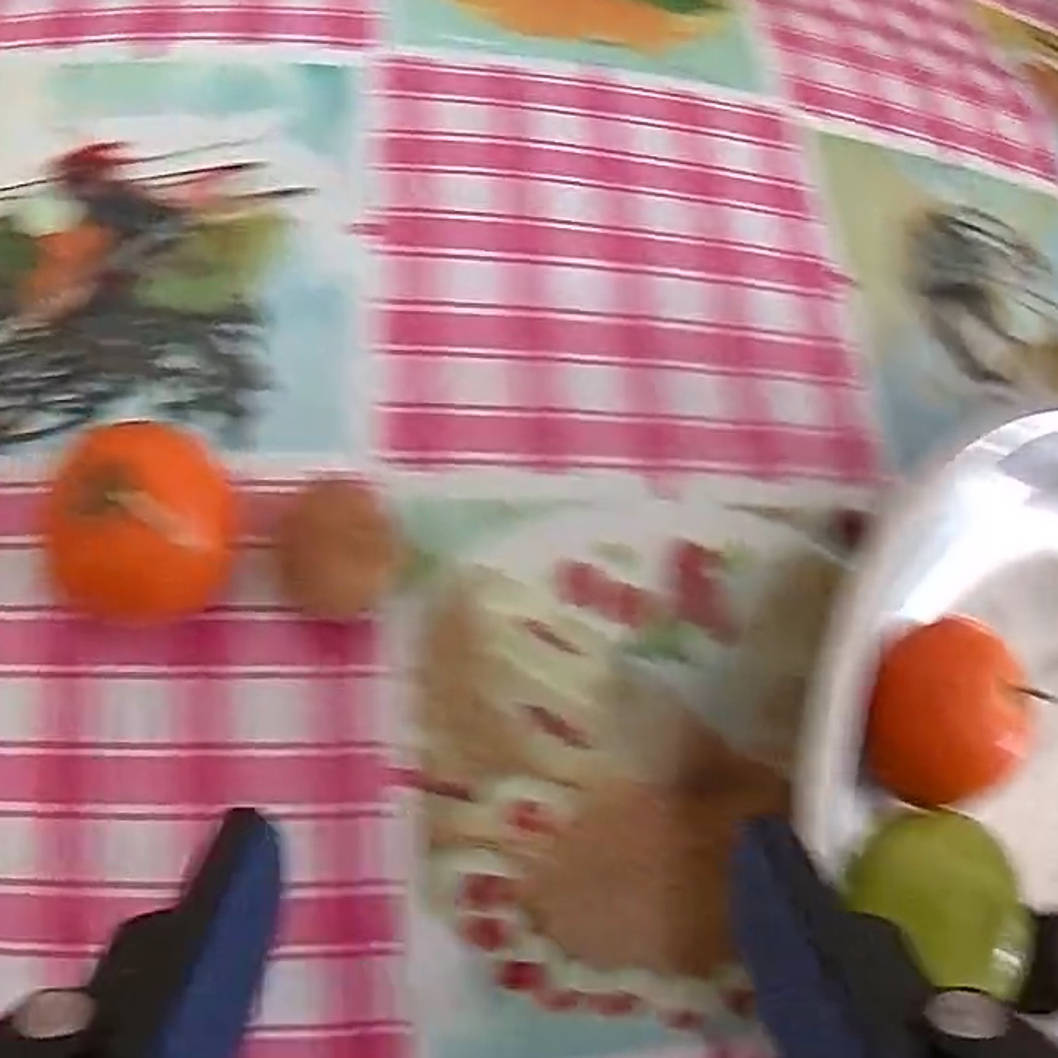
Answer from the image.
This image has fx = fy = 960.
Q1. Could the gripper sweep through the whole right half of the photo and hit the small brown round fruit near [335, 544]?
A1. No

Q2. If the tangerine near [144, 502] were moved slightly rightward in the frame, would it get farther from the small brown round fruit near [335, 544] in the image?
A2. No

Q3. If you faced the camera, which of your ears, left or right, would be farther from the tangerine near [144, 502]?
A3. Left

